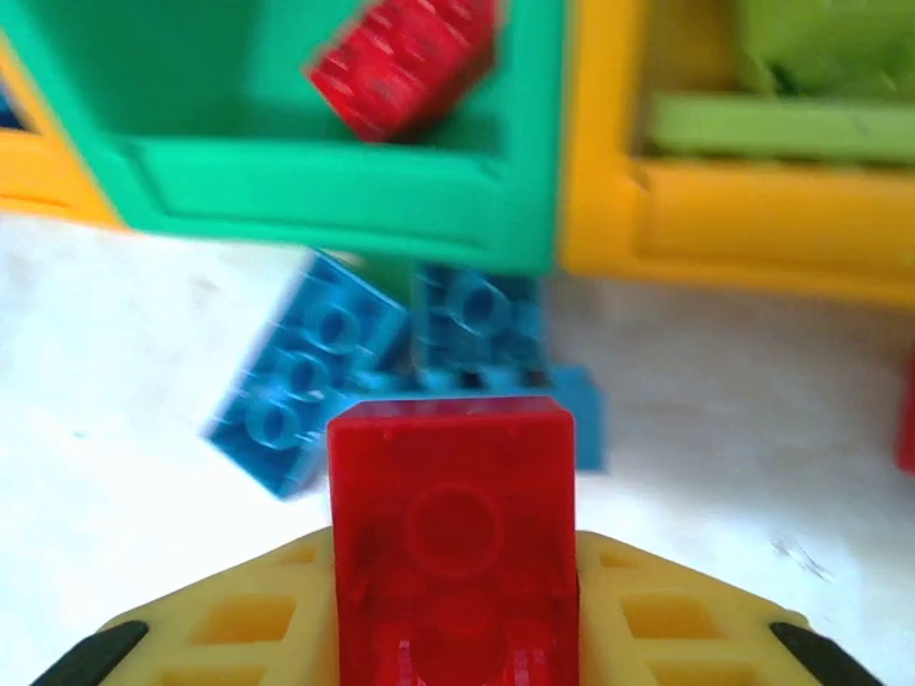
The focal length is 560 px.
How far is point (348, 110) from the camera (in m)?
0.153
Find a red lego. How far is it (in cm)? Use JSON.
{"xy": [452, 492], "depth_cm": 6.9}
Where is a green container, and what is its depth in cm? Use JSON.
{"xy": [182, 99], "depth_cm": 15.6}
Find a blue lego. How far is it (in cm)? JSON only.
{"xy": [338, 329], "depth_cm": 15.4}
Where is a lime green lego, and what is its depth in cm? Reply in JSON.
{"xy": [691, 125], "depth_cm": 11.7}
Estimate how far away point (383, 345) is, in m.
0.147
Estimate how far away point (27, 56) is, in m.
0.125
